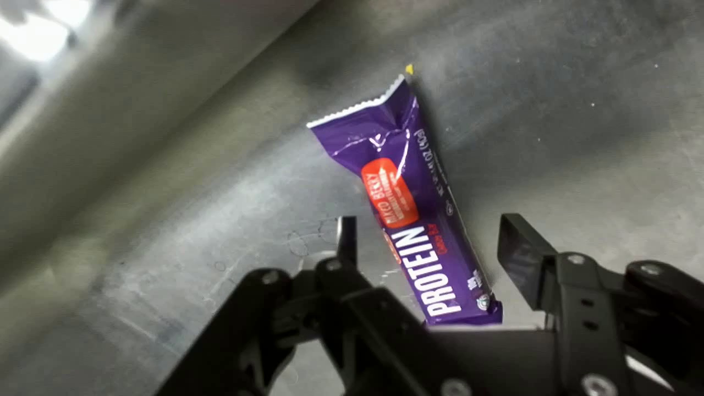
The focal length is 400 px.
### What's the range from the camera to the purple packet at <406, 204>? [centimeters] Answer in JSON.
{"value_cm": 18.7}

### From this vantage point, how far off is the point at <143, 197>? [centimeters] Answer in JSON.
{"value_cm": 23.0}

### Compare the point at <595, 314> with the point at <657, 252>: which one is closer to the camera? Answer in JSON.
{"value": "point at <595, 314>"}

### Is the point at <174, 161> at less than 10 cm from the camera? Answer in JSON.
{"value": false}

### Could you estimate how far the point at <95, 222> is from the camera? [centimeters] Answer in JSON.
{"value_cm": 23.4}

### distance camera the point at <654, 137>
[centimeters] Answer in JSON.
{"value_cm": 17.5}

